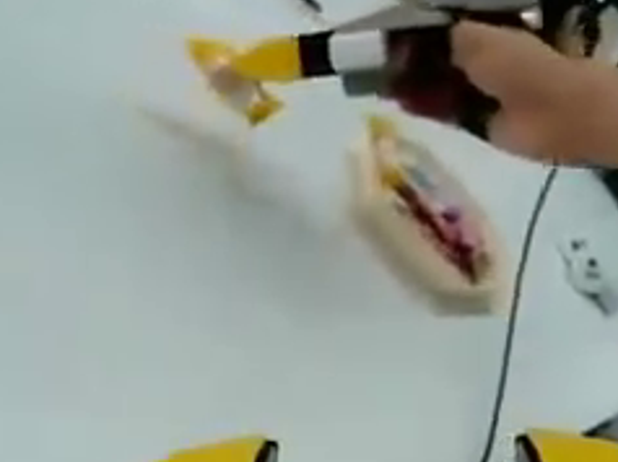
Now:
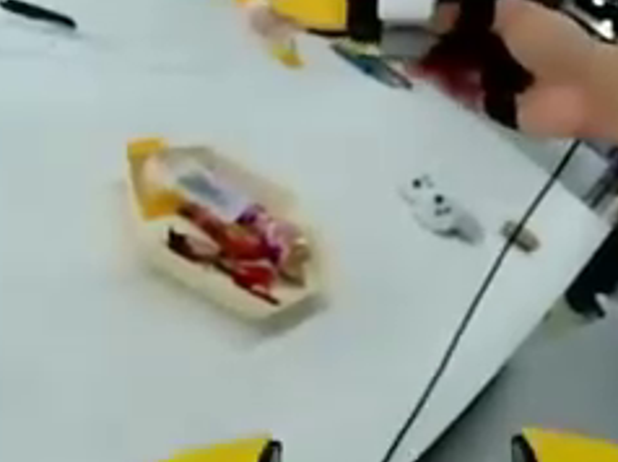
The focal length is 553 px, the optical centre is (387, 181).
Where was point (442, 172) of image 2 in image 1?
[595, 243]
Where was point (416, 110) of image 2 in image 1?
[578, 188]
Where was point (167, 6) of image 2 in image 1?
hidden
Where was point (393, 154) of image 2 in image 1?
[559, 211]
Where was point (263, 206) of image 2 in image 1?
[462, 210]
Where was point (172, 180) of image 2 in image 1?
[397, 162]
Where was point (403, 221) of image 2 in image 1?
[556, 273]
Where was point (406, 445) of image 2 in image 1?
hidden
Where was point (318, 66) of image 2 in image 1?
hidden
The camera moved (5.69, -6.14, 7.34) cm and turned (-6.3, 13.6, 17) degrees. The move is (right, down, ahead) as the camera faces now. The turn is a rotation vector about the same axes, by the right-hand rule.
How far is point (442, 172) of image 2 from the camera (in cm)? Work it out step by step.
Match in image 1: (595, 243)
Lens distortion: too large to triangulate
Estimated depth ≈ 111.1 cm
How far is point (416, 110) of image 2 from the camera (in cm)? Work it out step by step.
Match in image 1: (578, 188)
Lens distortion: too large to triangulate
Estimated depth ≈ 151.3 cm
